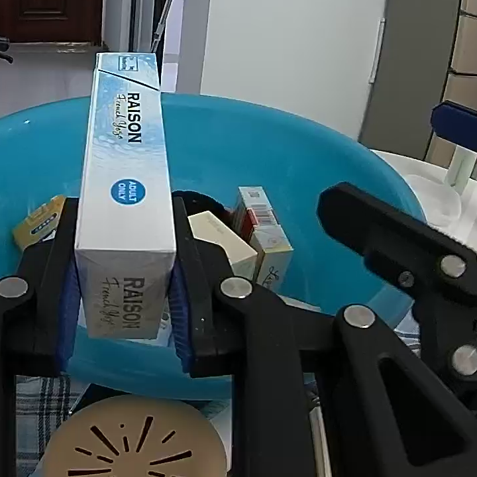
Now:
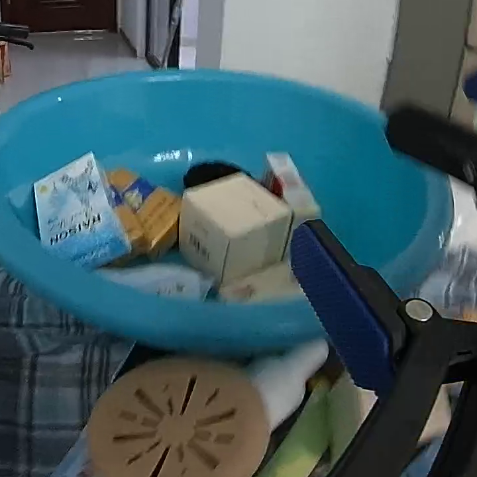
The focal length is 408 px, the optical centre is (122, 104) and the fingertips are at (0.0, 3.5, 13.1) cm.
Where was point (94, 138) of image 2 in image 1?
[64, 162]
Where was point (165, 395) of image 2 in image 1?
[121, 433]
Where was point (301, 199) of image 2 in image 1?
[273, 237]
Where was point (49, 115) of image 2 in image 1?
[18, 138]
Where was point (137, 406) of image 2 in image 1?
[92, 442]
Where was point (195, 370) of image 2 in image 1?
[152, 409]
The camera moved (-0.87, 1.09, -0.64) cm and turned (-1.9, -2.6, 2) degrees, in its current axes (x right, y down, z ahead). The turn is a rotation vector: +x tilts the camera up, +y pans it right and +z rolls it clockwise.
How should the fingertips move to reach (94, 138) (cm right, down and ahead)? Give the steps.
Same point in image 1: (64, 162)
Lens distortion: too large to triangulate
Estimated depth ≈ 38.4 cm
Right of the camera = (x - centre x) · depth / focal length = (94 - 122) · 38.4 / 408 = -2.6 cm
Down from the camera = (y - centre y) · depth / focal length = (138 - 104) · 38.4 / 408 = 3.2 cm
From the fingertips = (right, down, depth) - fingertips = (-2.6, 3.2, 38.4) - (0.0, 3.5, 13.1) = (-2.6, -0.3, 25.3) cm
Between the fingers? no
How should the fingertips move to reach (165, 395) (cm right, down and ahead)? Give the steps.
Same point in image 1: (121, 433)
Lens distortion: too large to triangulate
Estimated depth ≈ 15.2 cm
Right of the camera ≈ 2.0 cm
Down from the camera ≈ 13.4 cm
From the fingertips = (right, down, depth) - fingertips = (2.0, 13.4, 15.2) - (0.0, 3.5, 13.1) = (2.0, 9.9, 2.1) cm
Between the fingers? no
